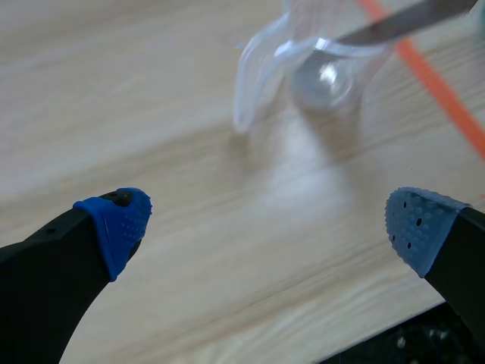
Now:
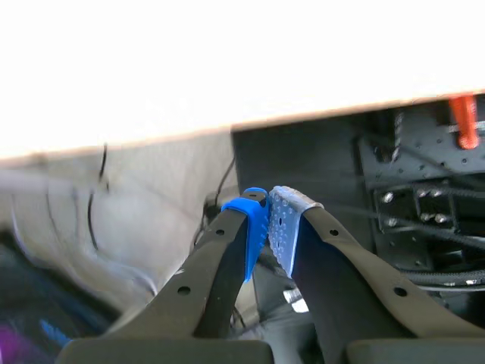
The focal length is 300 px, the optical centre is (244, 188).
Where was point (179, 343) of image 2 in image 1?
on the gripper
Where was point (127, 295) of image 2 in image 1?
out of view
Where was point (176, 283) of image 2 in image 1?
on the gripper
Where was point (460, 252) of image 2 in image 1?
out of view
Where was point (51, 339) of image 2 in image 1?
out of view
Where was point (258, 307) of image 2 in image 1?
out of view
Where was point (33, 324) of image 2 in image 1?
out of view
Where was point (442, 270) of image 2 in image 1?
out of view
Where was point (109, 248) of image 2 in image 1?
out of view
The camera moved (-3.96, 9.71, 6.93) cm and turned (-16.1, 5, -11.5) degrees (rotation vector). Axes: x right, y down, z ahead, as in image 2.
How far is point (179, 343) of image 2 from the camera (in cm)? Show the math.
Same point in image 1: it moves with the camera, so can't triangulate
Estimated depth ≈ 4.4 cm
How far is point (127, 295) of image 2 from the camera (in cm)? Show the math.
Same point in image 1: out of view, so can't triangulate
Estimated depth ≈ 81.7 cm
